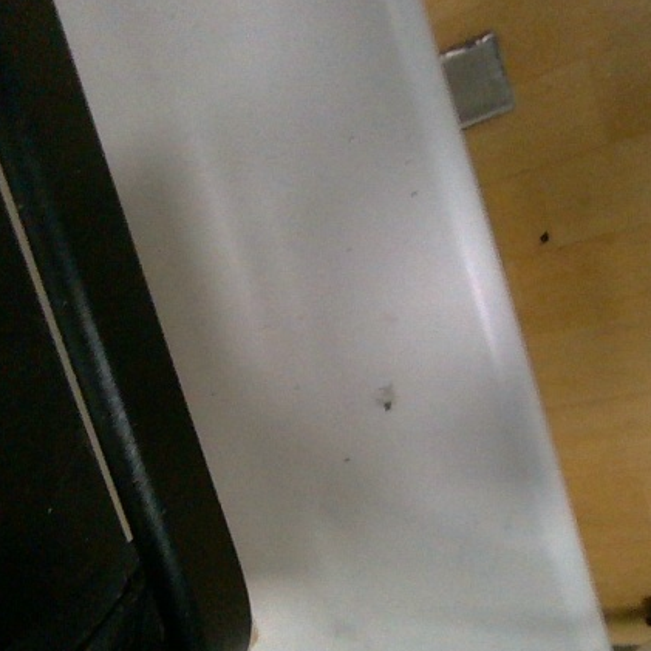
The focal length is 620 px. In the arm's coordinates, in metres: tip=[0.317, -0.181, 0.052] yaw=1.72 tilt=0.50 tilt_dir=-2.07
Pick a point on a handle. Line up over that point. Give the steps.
Handle: at (167, 614)
Where the gripper would land: (613, 265)
Error right in the picture ≈ -0.024 m
Error up in the picture ≈ -0.007 m
Picture right, in the arm's axes = (cos(yaw), sin(yaw)) = (cos(1.72), sin(1.72)) = (-0.149, 0.989)
Picture up, in the arm's axes = (-sin(yaw), cos(yaw)) = (-0.989, -0.149)
Move = error right × picture right + error up × picture up = -0.024 × (-0.149, 0.989) + (-0.007) × (-0.989, -0.149) = (0.010, -0.023) m
New position = tip + move = (0.317, -0.181) + (0.010, -0.023) = (0.327, -0.204) m
Distance to move = √(0.010² + (-0.023)²) = 0.025 m
Lined up already (within 0.02 m)? 0.025 ≥ 0.02, so no
